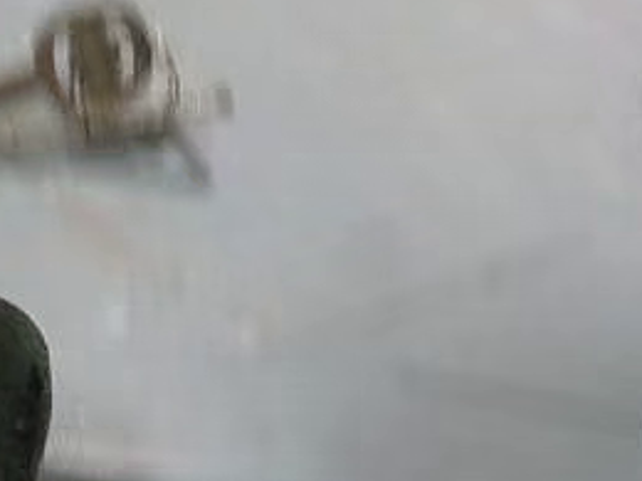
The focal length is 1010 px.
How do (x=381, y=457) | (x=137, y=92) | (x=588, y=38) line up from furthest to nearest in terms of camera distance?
1. (x=588, y=38)
2. (x=137, y=92)
3. (x=381, y=457)

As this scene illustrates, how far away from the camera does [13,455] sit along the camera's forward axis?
87 millimetres

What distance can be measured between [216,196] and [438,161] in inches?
2.28

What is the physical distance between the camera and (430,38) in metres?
0.27

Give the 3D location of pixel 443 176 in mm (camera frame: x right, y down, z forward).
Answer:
(25, -13, 209)

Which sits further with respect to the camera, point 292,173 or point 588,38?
point 588,38

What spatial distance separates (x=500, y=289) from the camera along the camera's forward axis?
182 mm

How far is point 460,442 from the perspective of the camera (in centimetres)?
14.6

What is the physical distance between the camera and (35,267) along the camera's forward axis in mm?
147

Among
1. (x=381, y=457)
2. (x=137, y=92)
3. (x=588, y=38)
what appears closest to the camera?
(x=381, y=457)

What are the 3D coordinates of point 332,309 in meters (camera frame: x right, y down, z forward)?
(0.002, 0.011, 0.162)

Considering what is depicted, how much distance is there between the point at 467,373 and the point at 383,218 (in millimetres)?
40

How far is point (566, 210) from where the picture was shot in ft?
0.71

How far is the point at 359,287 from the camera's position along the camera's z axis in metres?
0.17

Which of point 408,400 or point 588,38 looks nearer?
point 408,400

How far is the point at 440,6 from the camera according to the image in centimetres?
29.5

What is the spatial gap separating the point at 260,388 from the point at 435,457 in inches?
1.06

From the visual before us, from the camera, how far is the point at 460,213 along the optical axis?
0.20m

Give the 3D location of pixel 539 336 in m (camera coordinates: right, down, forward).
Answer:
(0.038, 0.017, 0.173)

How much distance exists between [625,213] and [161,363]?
125 mm

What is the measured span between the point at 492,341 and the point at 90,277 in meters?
0.07
